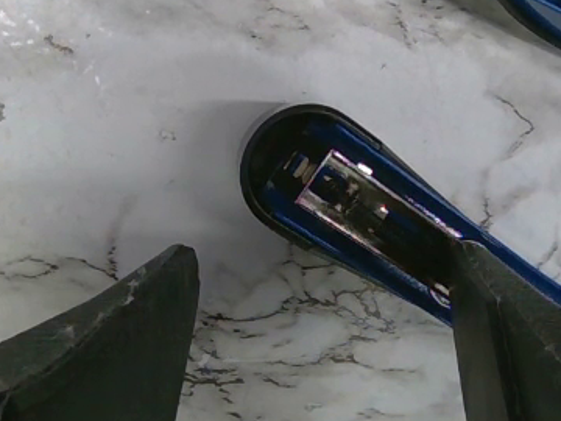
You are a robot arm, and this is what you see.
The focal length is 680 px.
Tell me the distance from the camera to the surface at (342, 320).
About 17.4 cm.
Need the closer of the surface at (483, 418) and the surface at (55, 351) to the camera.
The surface at (55, 351).
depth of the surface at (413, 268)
About 14.3 cm.
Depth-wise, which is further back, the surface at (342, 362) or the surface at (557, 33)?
The surface at (342, 362).
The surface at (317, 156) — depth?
About 13.4 cm.
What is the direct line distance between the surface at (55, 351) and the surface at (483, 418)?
About 6.8 cm.
